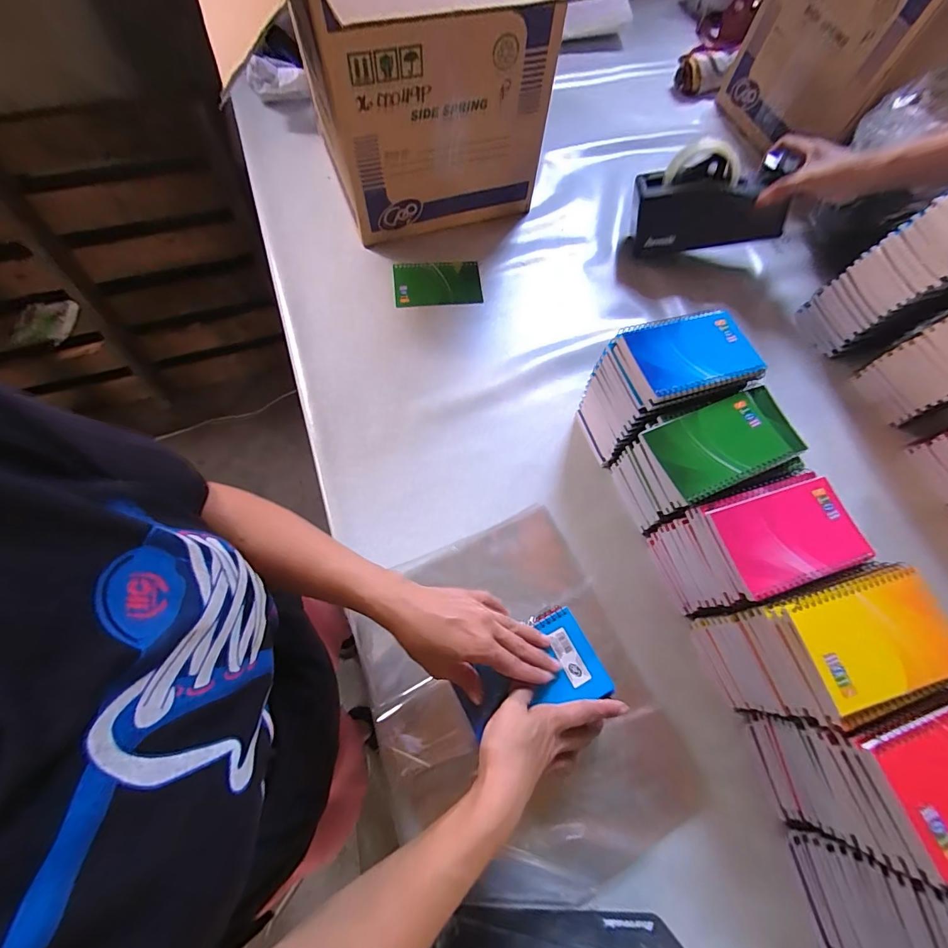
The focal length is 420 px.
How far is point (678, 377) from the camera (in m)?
0.444
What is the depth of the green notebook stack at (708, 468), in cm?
47.0
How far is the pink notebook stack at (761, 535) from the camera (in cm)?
43.7
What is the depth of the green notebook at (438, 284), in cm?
63.8
